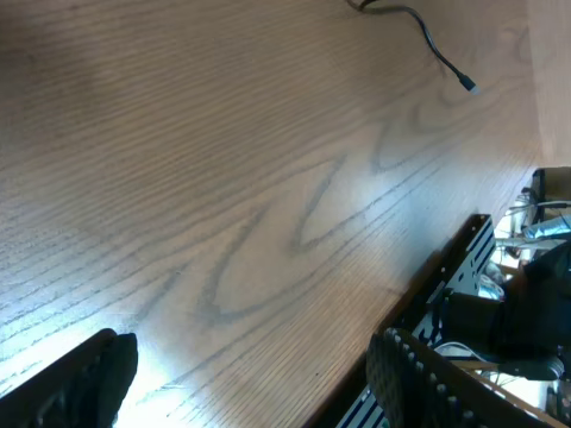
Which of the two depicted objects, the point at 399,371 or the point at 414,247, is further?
the point at 414,247

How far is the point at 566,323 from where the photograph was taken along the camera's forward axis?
1.170 feet

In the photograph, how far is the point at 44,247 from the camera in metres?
0.196

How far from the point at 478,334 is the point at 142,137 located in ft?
1.275

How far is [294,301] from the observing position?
1.096ft

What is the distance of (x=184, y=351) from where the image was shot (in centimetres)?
25.9

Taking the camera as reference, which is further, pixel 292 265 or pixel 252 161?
pixel 292 265

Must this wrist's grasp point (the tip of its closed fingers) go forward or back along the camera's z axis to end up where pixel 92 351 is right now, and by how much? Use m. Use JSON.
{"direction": "back", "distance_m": 0.018}

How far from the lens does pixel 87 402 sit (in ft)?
0.242

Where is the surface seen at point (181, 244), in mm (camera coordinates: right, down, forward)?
(-70, 20, 254)

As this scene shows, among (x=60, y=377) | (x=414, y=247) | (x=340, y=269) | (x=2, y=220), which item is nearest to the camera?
(x=60, y=377)

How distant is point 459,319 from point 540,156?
1.929ft

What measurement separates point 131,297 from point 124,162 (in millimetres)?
83

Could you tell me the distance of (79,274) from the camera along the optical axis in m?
0.208

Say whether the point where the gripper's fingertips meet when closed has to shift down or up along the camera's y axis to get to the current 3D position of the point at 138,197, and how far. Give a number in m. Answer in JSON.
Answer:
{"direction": "up", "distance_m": 0.044}

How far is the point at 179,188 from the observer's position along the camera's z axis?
0.252 metres

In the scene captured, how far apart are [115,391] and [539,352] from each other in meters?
0.407

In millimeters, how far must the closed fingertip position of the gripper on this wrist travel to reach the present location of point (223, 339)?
199

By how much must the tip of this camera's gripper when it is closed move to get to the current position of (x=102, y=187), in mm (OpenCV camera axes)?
(-98, -49, 122)

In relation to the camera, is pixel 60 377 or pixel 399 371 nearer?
pixel 60 377

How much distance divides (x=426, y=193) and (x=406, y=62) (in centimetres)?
15.8

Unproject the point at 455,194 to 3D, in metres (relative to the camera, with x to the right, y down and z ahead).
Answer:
(0.234, -0.027, 0.556)

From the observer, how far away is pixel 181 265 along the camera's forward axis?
0.255 metres

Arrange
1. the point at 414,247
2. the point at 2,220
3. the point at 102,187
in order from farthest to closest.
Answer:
the point at 414,247 → the point at 102,187 → the point at 2,220

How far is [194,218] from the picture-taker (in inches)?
10.29

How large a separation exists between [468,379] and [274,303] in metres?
0.253

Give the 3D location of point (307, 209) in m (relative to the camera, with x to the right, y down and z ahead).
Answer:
(0.018, -0.004, 0.342)
